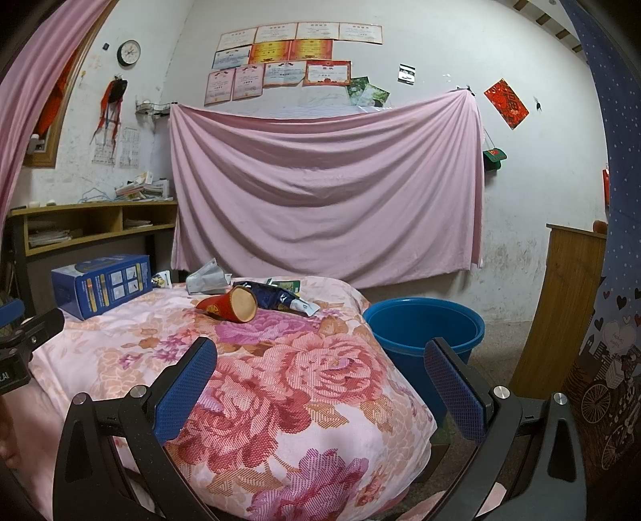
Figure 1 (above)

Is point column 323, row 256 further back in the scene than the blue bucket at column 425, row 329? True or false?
true

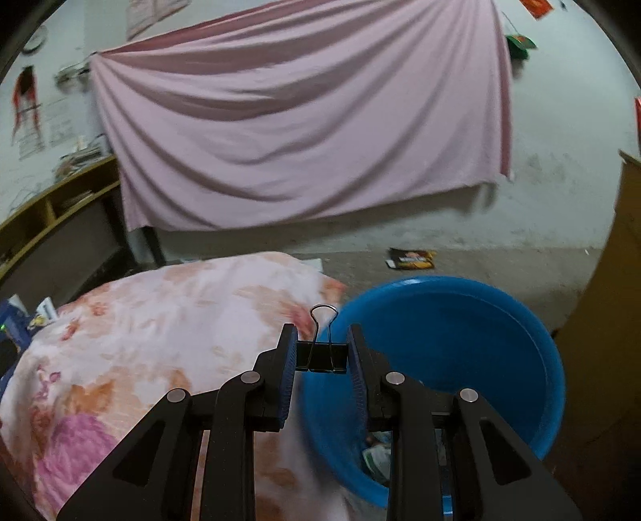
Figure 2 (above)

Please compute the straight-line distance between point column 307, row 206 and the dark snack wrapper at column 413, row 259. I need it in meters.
0.53 m

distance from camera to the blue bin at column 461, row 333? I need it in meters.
0.28 m

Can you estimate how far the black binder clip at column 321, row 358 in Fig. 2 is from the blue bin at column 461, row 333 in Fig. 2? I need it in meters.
0.26 m

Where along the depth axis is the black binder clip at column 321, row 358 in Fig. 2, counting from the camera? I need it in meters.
0.11 m

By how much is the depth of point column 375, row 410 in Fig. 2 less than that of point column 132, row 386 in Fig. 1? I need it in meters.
0.09 m

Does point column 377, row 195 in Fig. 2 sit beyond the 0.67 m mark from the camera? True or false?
true

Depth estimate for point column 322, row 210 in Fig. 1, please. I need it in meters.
1.26 m

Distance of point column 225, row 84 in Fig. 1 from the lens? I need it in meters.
1.17 m

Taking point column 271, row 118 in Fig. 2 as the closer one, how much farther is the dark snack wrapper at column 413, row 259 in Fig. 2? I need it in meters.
0.28 m

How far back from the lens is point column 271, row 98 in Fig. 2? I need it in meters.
0.74 m

